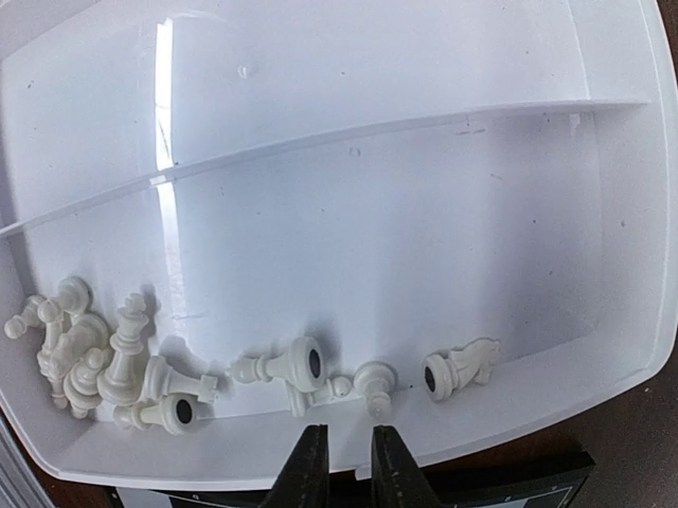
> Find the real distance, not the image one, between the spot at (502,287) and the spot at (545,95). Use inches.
3.0
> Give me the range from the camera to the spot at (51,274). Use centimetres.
11.7
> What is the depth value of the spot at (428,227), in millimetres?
121
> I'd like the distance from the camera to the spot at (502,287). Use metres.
0.128
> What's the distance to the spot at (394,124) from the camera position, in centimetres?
11.2
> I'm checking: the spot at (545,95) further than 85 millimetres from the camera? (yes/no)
Yes.
